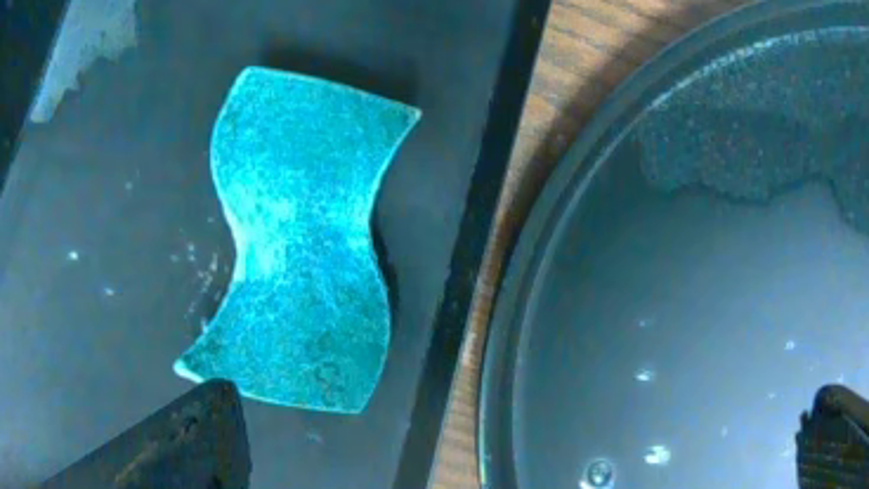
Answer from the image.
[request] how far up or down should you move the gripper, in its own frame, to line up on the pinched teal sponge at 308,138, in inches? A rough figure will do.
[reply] 2in down
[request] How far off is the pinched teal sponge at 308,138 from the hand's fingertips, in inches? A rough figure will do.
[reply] 8in
